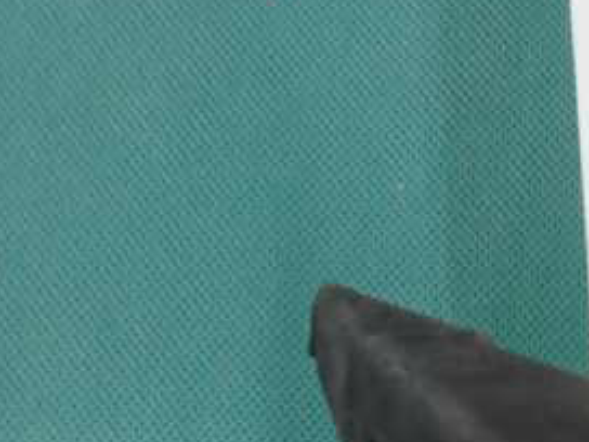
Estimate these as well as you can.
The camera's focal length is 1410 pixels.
From the camera's point of view, is the spot at (427,369) more than 20cm away? Return a boolean.
False
distance from camera to the counter at (182,14), in centimeters?
25.7cm.
How much is the distance from the counter at (182,14) to the spot at (310,40), in centimeters?
2.4cm.
So how far away from us is the spot at (57,352) in this picture, in centimeters?
24.2cm.
What's the distance to the spot at (483,271) from the camera position, in centimeters?
25.4cm.
Estimate the camera's range to the spot at (481,1). Measure in centimeters.
26.4cm.
Calculate the distance from the spot at (483,189) to the spot at (57,352). Measure in centimeters.
8.1cm.
